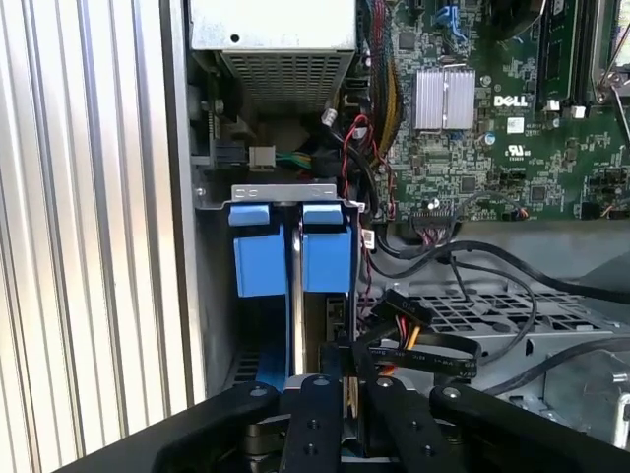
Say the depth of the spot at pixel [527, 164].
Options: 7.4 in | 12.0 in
12.0 in
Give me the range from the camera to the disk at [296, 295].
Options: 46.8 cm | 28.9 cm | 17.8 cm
17.8 cm
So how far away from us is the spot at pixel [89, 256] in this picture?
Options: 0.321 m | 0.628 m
0.321 m
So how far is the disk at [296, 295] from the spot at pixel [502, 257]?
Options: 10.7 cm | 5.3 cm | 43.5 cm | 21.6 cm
21.6 cm
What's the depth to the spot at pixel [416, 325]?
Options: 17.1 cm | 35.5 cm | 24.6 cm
17.1 cm
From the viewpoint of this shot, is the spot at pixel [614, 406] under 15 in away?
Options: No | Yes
Yes
